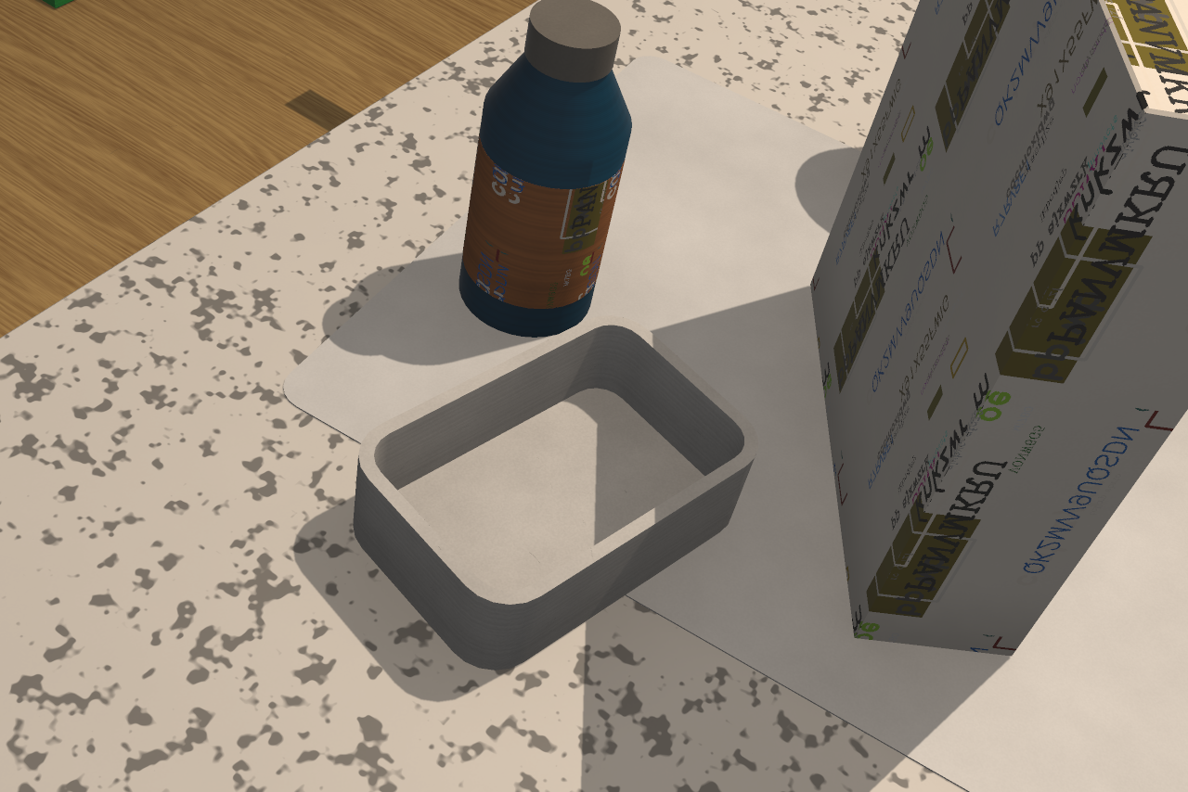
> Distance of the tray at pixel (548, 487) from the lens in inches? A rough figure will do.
19
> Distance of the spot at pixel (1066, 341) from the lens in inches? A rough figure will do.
14
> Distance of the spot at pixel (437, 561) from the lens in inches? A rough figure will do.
16
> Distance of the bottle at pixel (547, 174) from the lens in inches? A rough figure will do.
19
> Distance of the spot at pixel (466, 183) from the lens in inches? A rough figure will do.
23
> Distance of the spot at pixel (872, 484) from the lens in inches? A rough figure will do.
18
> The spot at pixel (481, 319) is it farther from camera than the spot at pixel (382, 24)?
no
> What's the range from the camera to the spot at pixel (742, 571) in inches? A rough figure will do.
19
